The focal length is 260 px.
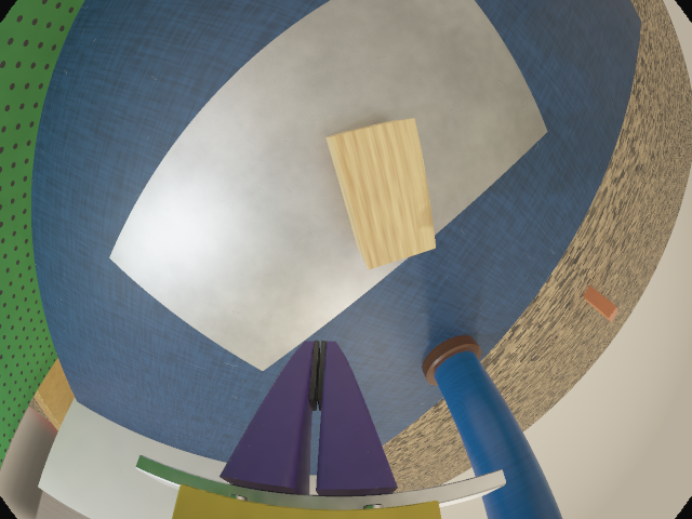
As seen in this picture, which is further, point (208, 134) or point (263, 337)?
point (263, 337)

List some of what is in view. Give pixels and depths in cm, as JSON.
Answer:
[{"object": "block", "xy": [384, 190], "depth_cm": 17.2}]

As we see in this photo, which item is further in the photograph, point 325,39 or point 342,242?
point 342,242

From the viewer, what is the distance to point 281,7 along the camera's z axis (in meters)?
0.133

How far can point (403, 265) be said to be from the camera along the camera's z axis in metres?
0.257

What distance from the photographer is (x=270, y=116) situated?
0.176m

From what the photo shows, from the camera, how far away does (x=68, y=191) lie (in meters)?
0.156

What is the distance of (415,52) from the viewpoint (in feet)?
0.540

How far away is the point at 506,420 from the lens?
205 mm

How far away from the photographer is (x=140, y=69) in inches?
5.11

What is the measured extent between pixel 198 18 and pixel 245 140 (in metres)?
0.125

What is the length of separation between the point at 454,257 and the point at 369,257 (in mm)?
121

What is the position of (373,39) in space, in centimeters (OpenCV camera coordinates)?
(2.2, -17.7, 15.6)

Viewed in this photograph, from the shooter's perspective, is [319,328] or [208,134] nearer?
[208,134]

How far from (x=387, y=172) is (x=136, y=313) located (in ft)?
1.006

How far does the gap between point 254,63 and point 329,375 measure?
0.215m

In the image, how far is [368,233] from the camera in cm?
18.5

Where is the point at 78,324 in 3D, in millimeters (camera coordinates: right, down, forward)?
(-386, 94, 224)
